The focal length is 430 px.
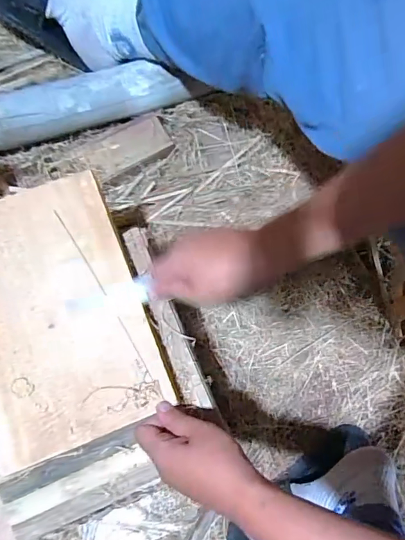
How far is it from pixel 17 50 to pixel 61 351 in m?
0.64

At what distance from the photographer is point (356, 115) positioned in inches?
19.38

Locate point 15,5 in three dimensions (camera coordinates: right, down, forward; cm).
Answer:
(-28.2, -39.9, 74.2)

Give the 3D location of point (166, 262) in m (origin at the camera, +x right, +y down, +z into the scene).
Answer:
(-0.035, -0.005, 0.453)

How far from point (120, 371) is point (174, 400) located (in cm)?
6.5

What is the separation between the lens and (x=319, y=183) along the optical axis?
0.78 metres

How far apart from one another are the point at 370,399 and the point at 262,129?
1.683 ft

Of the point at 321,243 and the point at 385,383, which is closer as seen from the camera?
the point at 321,243

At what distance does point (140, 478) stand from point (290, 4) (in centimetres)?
53.8

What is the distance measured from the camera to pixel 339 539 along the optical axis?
0.28m

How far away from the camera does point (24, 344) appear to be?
465 mm

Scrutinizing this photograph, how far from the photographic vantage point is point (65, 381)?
454 millimetres

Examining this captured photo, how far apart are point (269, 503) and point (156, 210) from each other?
54.9 centimetres

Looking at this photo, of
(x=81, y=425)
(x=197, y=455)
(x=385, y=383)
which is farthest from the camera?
(x=385, y=383)

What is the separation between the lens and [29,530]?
44.6cm

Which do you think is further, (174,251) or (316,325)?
(316,325)

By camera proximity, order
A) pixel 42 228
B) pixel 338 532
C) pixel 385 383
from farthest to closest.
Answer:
pixel 385 383 > pixel 42 228 > pixel 338 532

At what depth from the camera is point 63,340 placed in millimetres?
468

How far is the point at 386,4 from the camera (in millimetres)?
449

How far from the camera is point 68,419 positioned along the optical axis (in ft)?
1.44

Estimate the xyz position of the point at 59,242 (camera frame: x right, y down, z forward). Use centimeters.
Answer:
(-15.8, -2.7, 50.3)

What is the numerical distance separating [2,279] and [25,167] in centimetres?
37.3

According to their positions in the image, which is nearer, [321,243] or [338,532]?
[338,532]
